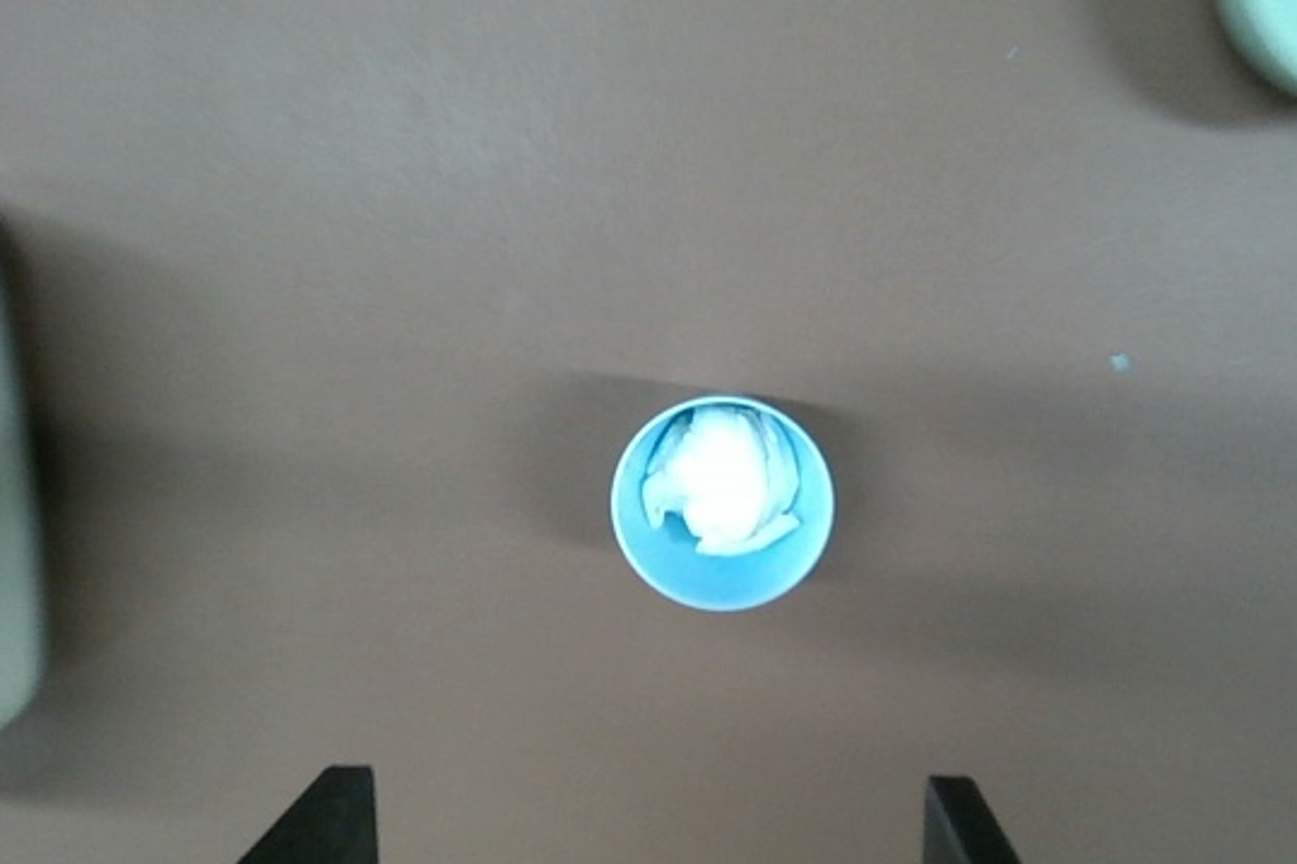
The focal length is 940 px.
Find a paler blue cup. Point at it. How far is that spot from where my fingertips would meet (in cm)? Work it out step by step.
Where the fingertips would meet: at (651, 825), depth ≈ 16.4 cm
Paler blue cup: at (694, 581), depth ≈ 34.6 cm
Forward = object depth − fingertip depth = 34.6 − 16.4 = 18.2 cm
Right of the fingertips ≈ 0.4 cm
Down from the fingertips ≈ -2.2 cm
Straight-line distance = √(forward² + right² + down²) = √(18.2² + 0.4² + (-2.2)²) = 18.3 cm
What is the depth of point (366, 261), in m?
0.390
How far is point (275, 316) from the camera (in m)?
0.396
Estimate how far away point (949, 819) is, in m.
0.136
